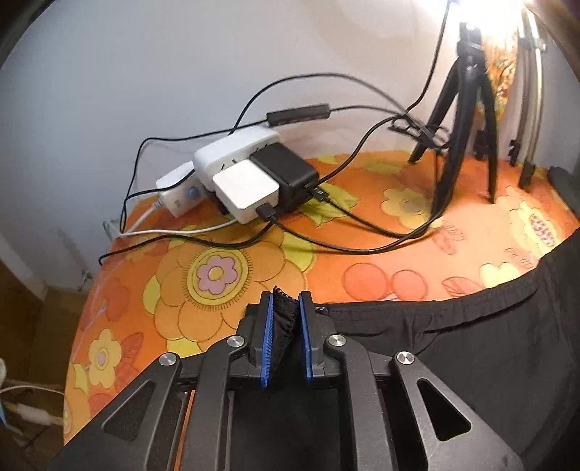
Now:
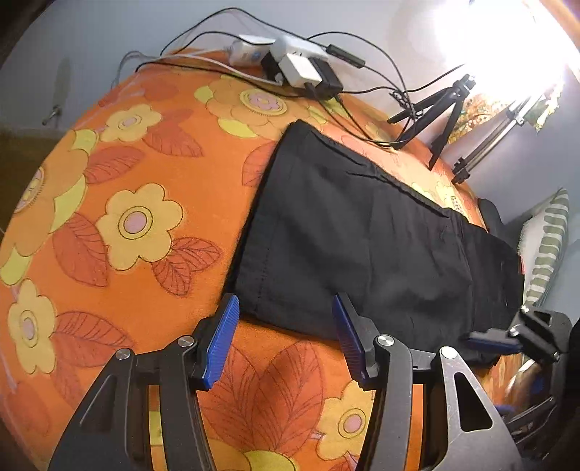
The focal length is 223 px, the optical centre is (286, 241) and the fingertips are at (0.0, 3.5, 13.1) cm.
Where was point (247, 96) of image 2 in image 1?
[195, 274]
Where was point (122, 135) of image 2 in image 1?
[101, 378]
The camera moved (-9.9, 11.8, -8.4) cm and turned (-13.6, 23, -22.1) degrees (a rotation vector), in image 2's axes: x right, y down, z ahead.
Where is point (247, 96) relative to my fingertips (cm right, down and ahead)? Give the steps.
In image 1: (195, 274)
Lens distortion: significant, but it mostly cancels in the depth
Without the rotation = (195, 274) rotated by (13.6, -23, 22.1) degrees = (64, 153)
Parallax in x = 64 - 247 = -183 px
Pixels from centre = 64 - 286 = -222 px
Depth = (focal length × move right - pixels from centre × move ahead) / parallax = (223 × (-9.9) - (-222) × (-8.4)) / (-183) = (-2207.7 - 1864.8) / (-183) = -4072.5 / (-183) = 22.3 cm
Right of the camera ≈ -4.6 cm
Down from the camera ≈ -17.4 cm
From the fingertips = (right, down, depth) - fingertips = (-4.6, -17.4, 22.3) - (0.0, 3.5, 13.1) = (-4.6, -20.9, 9.2) cm
Is that point where the fingertips would close? no
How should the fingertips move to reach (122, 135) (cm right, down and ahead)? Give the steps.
In image 1: (101, 378)
Lens distortion: too large to triangulate
Estimated depth ≈ 14.2 cm
Right of the camera ≈ -14.5 cm
Down from the camera ≈ -9.4 cm
From the fingertips = (right, down, depth) - fingertips = (-14.5, -9.4, 14.2) - (0.0, 3.5, 13.1) = (-14.5, -12.9, 1.1) cm
Is that point where the fingertips would close? no
